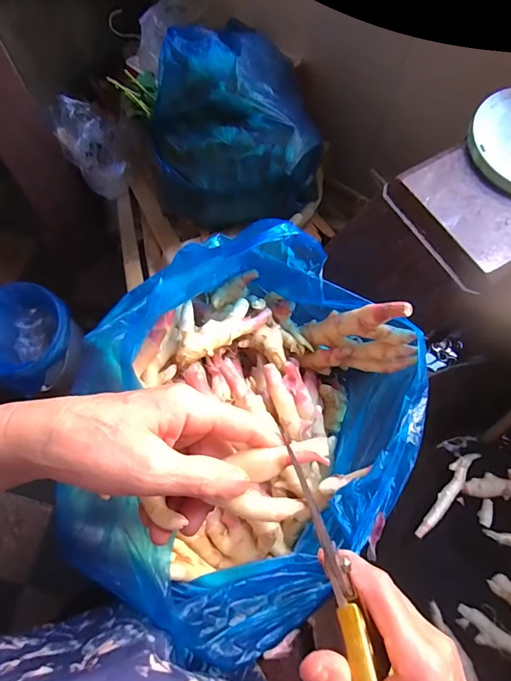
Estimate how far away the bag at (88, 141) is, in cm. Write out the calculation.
Edge pixels: (57, 97), (126, 187)
Physical size ≈ 33.0 cm
Size in the image = √((126 − 57)² + (187 − 97)²) = 113 px
Focal length ≈ 400 px
Distance from the camera = focal length × physical size ÷ size in the image = 400 × 33.0 ÷ 113 = 116.8 cm
